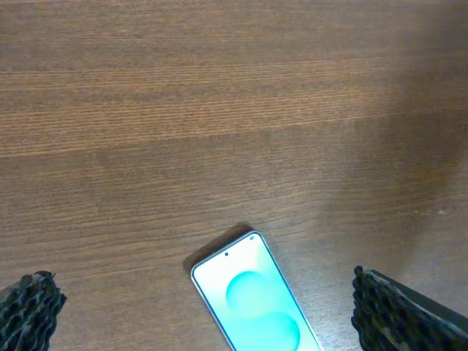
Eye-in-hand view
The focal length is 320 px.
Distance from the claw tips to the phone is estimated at 7.3in.
